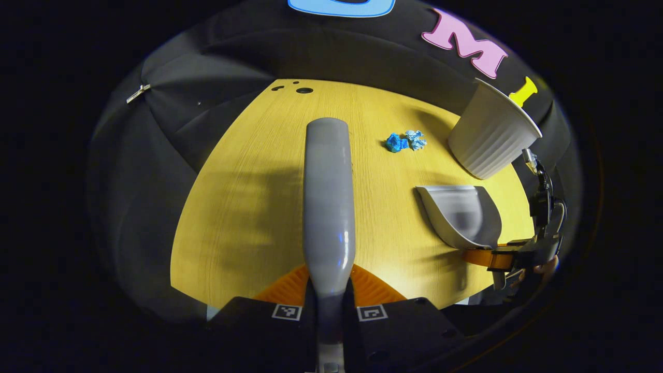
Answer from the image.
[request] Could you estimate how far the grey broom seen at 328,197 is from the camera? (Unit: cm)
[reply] It's roughly 11.1 centimeters from the lens.
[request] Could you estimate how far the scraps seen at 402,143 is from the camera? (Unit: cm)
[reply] It's roughly 30.2 centimeters from the lens.
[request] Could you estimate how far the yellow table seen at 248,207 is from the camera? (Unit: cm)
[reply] It's roughly 22.2 centimeters from the lens.
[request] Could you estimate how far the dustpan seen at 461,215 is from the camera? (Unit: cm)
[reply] It's roughly 24.7 centimeters from the lens.
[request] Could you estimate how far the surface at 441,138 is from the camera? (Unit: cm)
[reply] It's roughly 38.4 centimeters from the lens.
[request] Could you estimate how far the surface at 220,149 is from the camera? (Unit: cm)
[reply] It's roughly 27.7 centimeters from the lens.
